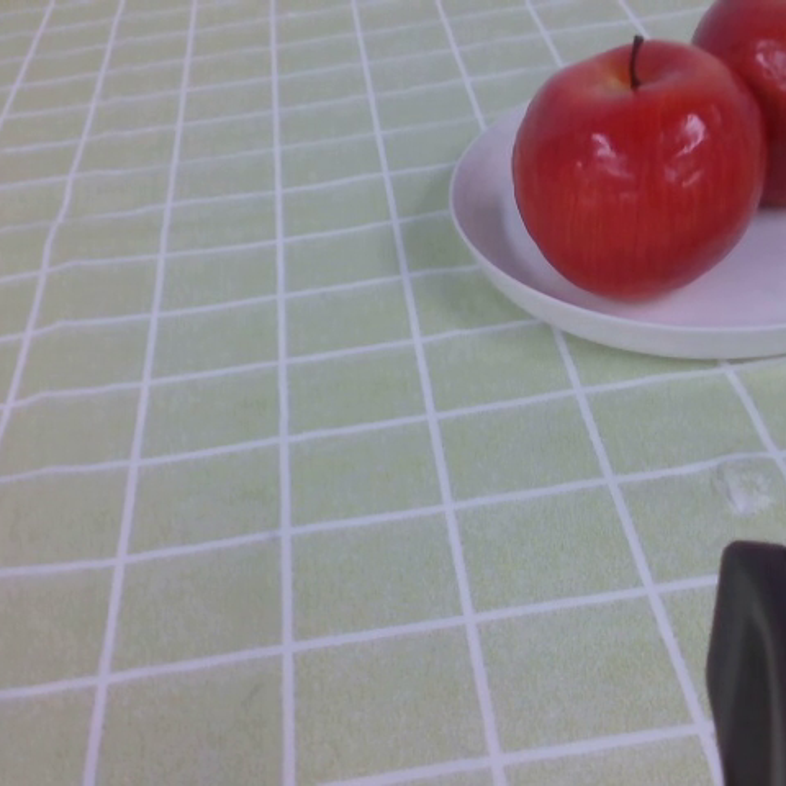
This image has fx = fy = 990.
Operator: i wonder if the apple near column 639, row 143 is wider than 14cm
Robot: Nope
Operator: Estimate the distance between the camera and the apple near column 639, row 143.
Robot: 29.9cm
